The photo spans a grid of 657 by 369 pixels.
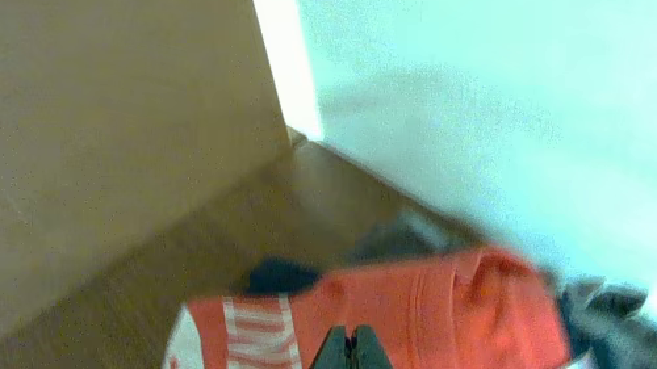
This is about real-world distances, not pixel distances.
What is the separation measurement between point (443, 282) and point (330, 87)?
0.235 metres

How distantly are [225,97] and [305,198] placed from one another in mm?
119

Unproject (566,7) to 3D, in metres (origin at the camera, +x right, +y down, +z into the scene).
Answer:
(0.121, -0.090, 0.209)

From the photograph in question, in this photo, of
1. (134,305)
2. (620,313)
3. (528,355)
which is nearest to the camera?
(528,355)

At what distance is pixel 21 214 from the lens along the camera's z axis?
0.328 metres

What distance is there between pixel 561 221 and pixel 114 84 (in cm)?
33.9

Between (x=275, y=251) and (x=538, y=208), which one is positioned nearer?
(x=538, y=208)

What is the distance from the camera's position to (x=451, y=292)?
0.763 ft

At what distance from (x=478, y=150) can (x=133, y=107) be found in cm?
26.9

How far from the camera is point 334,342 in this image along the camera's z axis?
82 mm

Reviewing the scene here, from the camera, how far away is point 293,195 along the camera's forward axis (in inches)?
16.80

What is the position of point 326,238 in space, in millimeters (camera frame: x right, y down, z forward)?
(-1, 48, 381)

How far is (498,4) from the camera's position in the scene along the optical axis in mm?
236

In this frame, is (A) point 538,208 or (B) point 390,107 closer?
(A) point 538,208

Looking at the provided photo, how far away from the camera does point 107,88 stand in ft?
1.080

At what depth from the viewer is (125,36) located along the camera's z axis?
32.1cm

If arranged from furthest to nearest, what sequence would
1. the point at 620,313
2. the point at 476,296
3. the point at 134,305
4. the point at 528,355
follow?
the point at 134,305, the point at 620,313, the point at 476,296, the point at 528,355

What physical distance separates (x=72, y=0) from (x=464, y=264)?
30.3 centimetres

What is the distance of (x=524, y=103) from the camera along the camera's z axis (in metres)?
0.256

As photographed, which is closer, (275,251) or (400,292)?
(400,292)

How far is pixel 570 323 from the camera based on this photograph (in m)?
0.232

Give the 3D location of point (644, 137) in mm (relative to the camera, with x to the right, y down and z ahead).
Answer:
(165, -25, 212)

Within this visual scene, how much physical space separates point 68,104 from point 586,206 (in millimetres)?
361
